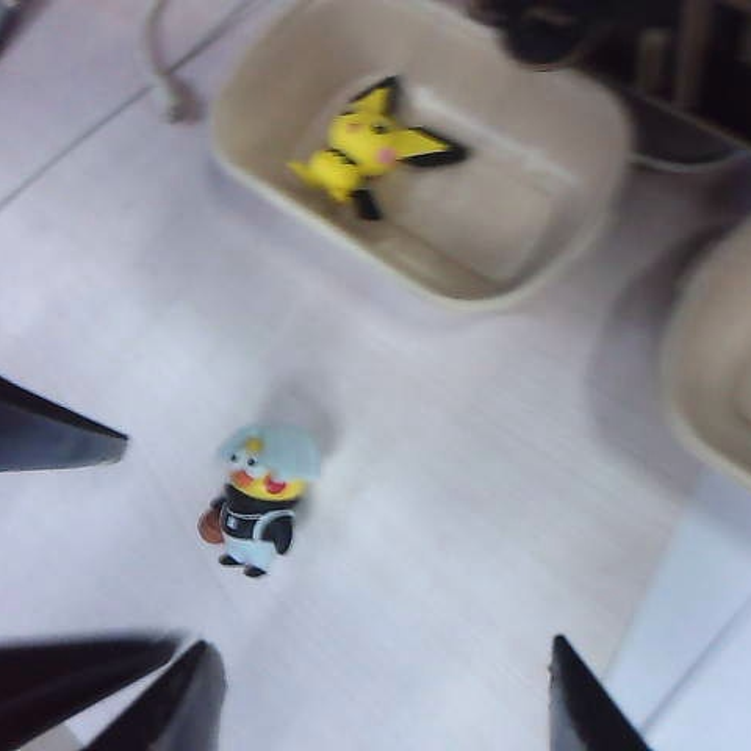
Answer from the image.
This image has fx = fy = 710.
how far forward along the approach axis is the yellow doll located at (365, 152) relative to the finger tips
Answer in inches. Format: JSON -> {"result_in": 11.4}
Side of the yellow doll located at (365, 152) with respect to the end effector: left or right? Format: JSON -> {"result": "left"}
